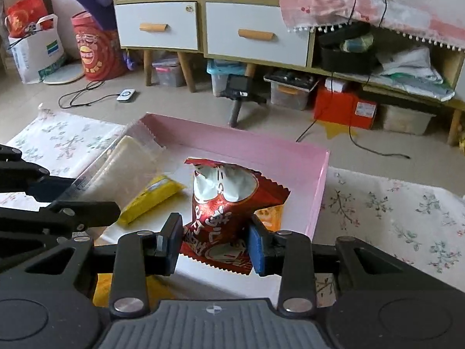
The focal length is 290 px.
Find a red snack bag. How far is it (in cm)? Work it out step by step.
Location: (228, 193)
Edge pixels: (208, 264), (240, 166)
Size in pixels = √((240 − 208)² + (264 − 166)²) = 103 px
Real size ≈ 4.8 cm
Distance from the camera = focal length × real size / size in pixels = 290 × 4.8 / 103 = 13.5 cm
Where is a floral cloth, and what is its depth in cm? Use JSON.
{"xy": [422, 225], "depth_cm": 27.2}
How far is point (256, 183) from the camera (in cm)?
12.3
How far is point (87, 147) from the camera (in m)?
0.411
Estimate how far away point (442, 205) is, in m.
0.291
